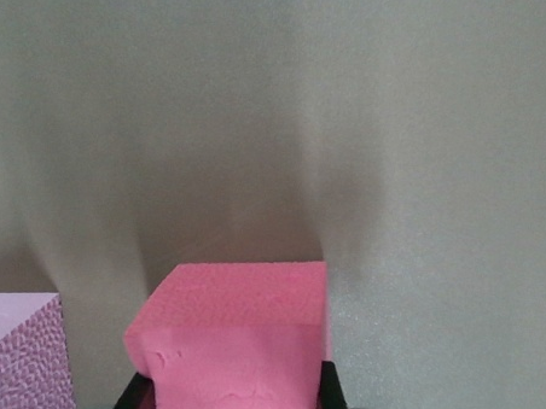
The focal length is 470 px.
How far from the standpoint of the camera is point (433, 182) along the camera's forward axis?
17.9cm

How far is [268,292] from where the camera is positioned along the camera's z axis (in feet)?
0.499

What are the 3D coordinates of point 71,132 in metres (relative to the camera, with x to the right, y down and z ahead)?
(-0.077, -0.028, 0.180)

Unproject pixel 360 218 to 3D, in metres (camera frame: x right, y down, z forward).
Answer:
(0.034, 0.006, 0.183)

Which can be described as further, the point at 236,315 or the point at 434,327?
the point at 434,327

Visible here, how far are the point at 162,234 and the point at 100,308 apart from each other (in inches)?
1.67

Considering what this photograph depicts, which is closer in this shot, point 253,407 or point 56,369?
point 253,407

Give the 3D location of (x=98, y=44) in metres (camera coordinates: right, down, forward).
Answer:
(-0.064, -0.059, 0.173)

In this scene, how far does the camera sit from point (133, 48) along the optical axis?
0.569 ft

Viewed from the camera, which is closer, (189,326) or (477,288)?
(189,326)

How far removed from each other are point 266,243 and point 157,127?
0.061 meters

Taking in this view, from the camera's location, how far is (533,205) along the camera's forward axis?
7.08 inches

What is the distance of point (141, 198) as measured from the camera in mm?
184

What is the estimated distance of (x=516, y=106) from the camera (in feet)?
0.569

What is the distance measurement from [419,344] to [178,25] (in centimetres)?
15.6

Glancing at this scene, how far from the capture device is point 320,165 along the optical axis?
17.9 cm

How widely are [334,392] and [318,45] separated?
118 mm

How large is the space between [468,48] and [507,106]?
2.6cm

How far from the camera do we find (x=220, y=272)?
0.174 metres

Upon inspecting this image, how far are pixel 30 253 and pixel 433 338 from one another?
0.554 ft

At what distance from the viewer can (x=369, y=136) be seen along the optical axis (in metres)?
0.177
